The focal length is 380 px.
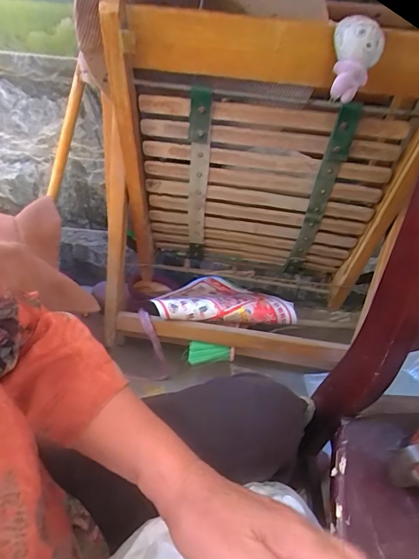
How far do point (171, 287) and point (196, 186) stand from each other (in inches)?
15.36

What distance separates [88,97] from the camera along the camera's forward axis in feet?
2.44

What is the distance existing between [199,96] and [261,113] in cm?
10.0

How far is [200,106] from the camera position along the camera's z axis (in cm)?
58.3

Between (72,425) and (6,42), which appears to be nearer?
(72,425)

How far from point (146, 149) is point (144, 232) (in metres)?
0.18

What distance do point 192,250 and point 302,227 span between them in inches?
9.79

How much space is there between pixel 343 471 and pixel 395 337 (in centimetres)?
15.5

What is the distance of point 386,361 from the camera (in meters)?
0.36

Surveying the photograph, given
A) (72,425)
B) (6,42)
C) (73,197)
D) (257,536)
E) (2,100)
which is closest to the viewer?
(257,536)

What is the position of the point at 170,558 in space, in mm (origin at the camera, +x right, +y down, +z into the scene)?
(-37, 264, 361)

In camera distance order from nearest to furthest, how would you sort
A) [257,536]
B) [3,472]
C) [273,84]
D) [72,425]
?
[3,472]
[257,536]
[72,425]
[273,84]

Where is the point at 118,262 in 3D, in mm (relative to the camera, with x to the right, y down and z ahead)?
(-180, -34, 756)

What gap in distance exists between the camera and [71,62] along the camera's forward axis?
70.5cm

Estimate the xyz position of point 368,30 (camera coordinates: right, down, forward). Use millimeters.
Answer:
(197, -308, 481)

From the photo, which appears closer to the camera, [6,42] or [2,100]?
[6,42]

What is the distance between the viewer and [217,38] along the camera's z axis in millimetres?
505

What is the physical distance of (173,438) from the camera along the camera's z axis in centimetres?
27.4

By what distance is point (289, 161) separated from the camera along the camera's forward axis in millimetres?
652

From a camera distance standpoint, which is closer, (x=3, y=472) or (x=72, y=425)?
(x=3, y=472)

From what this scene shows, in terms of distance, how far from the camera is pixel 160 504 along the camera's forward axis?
0.24 meters

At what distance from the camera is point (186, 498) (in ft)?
0.77

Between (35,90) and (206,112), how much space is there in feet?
1.25
